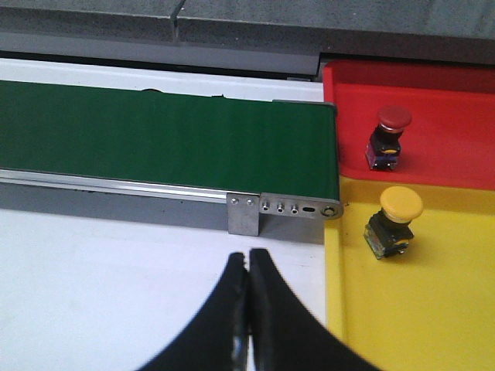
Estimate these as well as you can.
Operator: Which way should the gripper drift, right or left, to steer clear of the yellow tray at (414, 311)? Answer in JSON.
Robot: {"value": "left"}
Operator: Does the yellow button at (401, 202) lie within pixel columns 0 to width / 2? Answer in JSON.
Robot: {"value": "no"}
Operator: Where would the yellow button at (401, 202) land, bottom or top, once the image is given a quarter-turn clockwise? Answer in JSON.
Robot: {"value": "bottom"}
